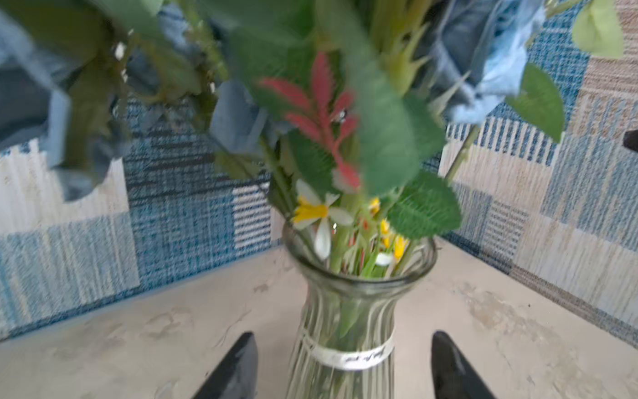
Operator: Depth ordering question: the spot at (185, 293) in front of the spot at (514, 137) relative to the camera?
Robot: Yes.
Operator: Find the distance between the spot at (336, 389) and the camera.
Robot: About 20.2 cm.
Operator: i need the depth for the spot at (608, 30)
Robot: About 14.7 cm.
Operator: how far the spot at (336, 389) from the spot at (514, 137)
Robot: About 54.2 cm.
